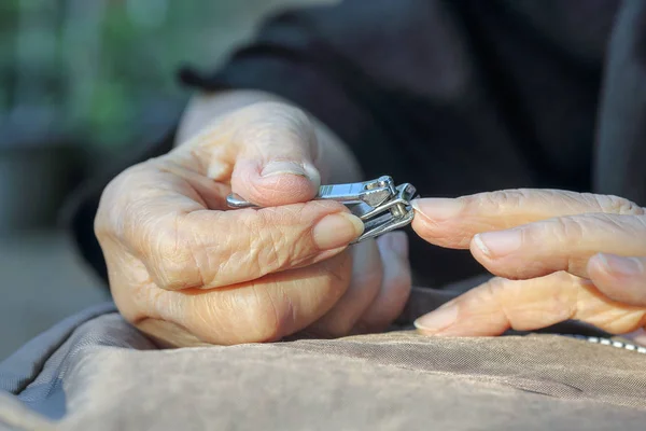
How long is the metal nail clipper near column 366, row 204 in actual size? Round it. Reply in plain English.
Around 0.06 metres long.

